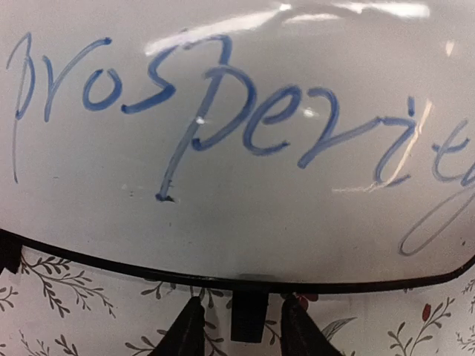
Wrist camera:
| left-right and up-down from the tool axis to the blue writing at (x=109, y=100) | 4.0 centimetres left / 7.9 centimetres up. |
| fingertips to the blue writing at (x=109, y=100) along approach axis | 0.8 centimetres. |
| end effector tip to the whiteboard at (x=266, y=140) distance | 6.7 centimetres. |
